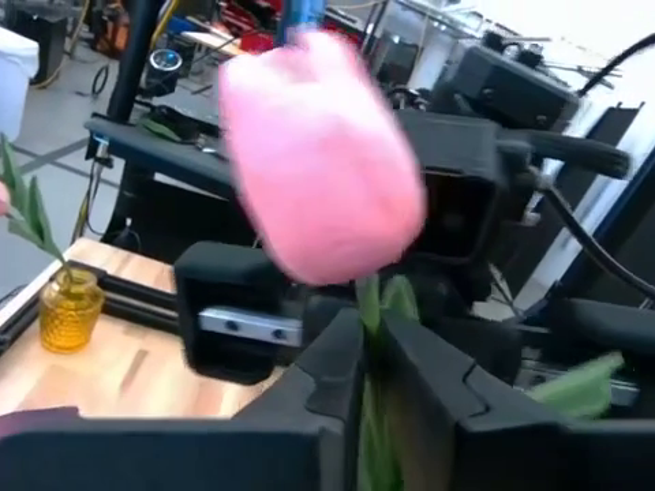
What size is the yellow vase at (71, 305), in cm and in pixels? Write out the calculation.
Real size ≈ 11.1 cm
Edges: (68, 352), (74, 269)
Size in the image = √((74 − 68)² + (352 − 269)²) = 83 px
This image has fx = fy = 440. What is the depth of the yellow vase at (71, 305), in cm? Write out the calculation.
Distance = focal length × real size / size in the image = 440 × 11.1 / 83 = 58.8 cm
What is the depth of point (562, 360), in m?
0.165
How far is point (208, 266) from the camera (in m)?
0.168
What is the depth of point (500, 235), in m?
0.160
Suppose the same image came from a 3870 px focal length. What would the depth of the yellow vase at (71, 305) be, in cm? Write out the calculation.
Distance = focal length × real size / size in the image = 3870 × 11.1 / 83 = 517.6 cm
